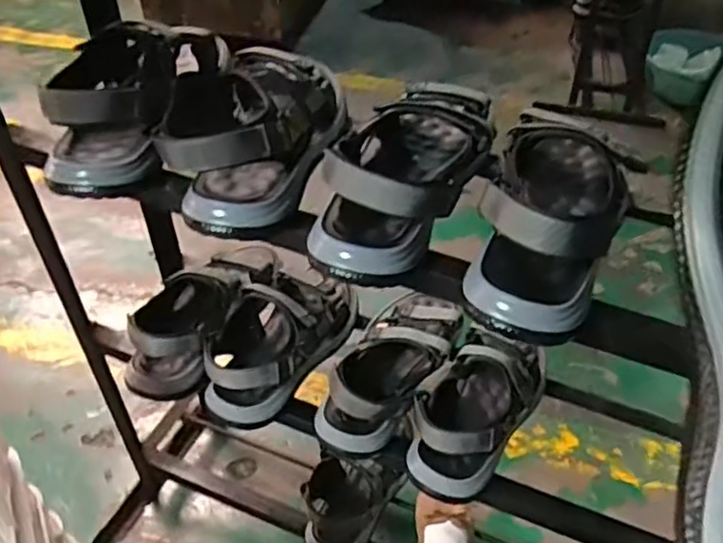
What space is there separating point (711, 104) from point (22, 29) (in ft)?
8.994

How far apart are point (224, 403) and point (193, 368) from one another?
0.217 ft

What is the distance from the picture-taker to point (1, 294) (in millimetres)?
1490

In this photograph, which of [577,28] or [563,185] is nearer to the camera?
[563,185]

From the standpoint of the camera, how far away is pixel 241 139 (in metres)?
0.530

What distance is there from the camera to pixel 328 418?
0.722 m

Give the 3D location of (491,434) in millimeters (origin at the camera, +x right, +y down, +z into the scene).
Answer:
(135, 169, 654)

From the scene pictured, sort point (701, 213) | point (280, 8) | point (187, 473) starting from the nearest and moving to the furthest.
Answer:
point (701, 213) → point (187, 473) → point (280, 8)

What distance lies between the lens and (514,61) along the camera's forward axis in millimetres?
2476

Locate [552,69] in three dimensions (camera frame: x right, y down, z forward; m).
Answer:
(0.749, -0.789, 2.496)

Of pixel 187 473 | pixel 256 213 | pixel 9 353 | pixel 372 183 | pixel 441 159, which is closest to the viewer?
pixel 372 183

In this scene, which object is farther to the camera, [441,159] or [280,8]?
[280,8]

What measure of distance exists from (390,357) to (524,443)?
518 mm

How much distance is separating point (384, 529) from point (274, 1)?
1816mm

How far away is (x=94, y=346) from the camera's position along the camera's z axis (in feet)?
2.852

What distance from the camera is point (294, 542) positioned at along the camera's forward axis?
3.437 ft

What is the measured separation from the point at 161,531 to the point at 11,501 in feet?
1.112

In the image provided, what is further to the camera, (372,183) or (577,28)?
(577,28)

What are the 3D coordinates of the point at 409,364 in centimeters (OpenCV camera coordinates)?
(6.1, 11.6, 79.3)

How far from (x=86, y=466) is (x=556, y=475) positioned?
2.780 feet

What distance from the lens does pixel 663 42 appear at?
2486 millimetres

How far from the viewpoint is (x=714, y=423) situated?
271 mm

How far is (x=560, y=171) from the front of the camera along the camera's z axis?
1.946 feet
